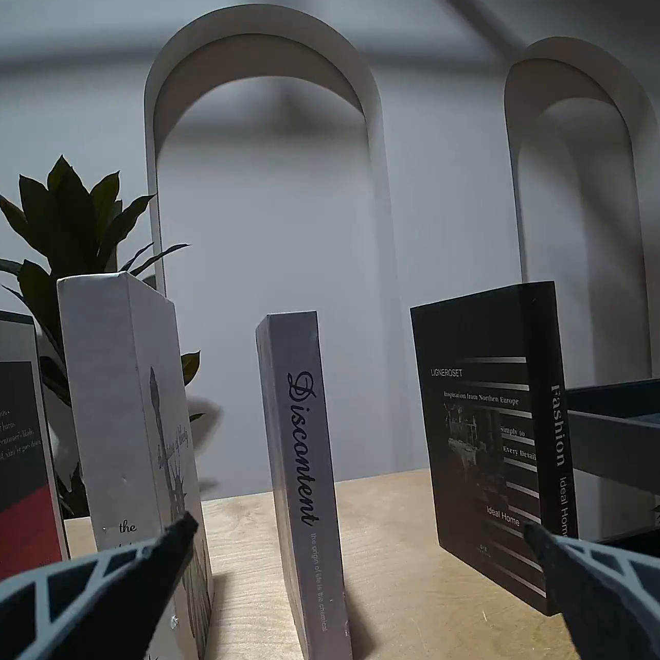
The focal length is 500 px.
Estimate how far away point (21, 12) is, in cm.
133.6
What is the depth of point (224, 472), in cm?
181.2
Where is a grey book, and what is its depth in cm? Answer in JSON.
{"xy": [288, 335], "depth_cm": 29.8}
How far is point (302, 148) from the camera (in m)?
1.804
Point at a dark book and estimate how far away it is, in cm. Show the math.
Location: (489, 346)
Edges: (481, 292), (513, 592)
Size in pixels = sqrt((513 - 481)**2 + (592 - 292)**2) = 302 px
True size ~ 24.6 cm
Depth = focal length * true size / size in pixels = 500 * 24.6 / 302 = 40.7 cm
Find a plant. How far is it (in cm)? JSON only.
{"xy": [73, 226], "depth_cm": 119.5}
